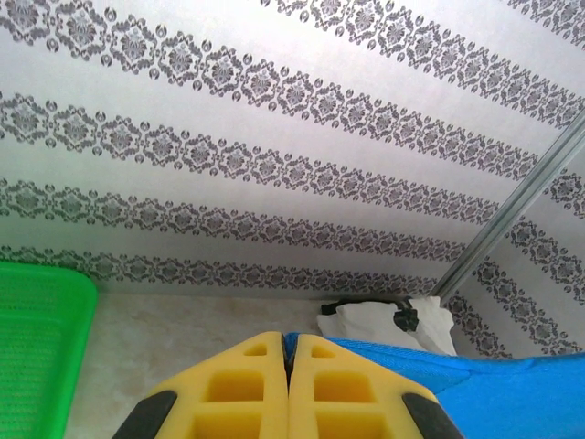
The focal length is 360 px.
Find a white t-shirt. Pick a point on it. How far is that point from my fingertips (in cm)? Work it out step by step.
Where the fingertips would meet: pixel (289, 353), depth ≈ 9.4 cm
White t-shirt: pixel (379, 324), depth ≈ 79.8 cm
Ahead = object depth - fingertip depth = 79.8 - 9.4 = 70.4 cm
Right of the fingertips ≈ 20.7 cm
Down from the fingertips ≈ 19.2 cm
Total distance = sqrt(ahead^2 + right^2 + down^2) = sqrt(70.4^2 + 20.7^2 + 19.2^2) = 75.9 cm
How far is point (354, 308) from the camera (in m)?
0.823
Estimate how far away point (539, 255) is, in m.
0.819
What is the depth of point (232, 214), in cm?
68.0
